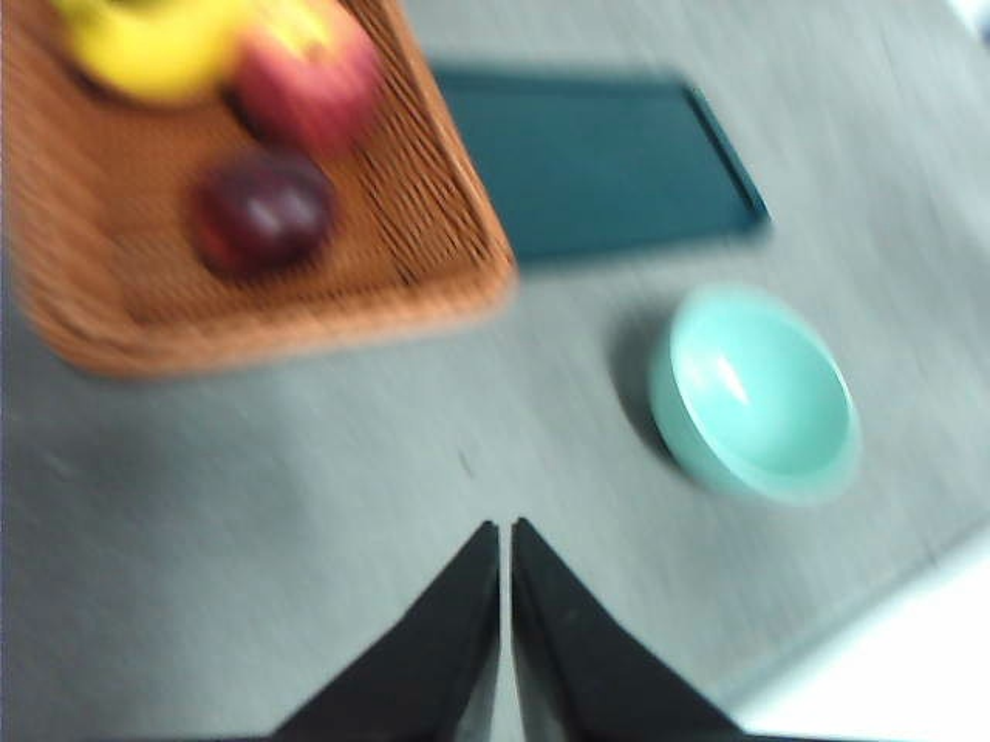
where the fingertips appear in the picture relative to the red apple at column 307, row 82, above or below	below
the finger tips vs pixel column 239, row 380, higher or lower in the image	lower
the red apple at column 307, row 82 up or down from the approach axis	up
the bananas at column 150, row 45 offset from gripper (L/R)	16.0 cm to the left
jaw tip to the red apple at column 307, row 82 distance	27.5 cm
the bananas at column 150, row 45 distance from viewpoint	31.5 cm
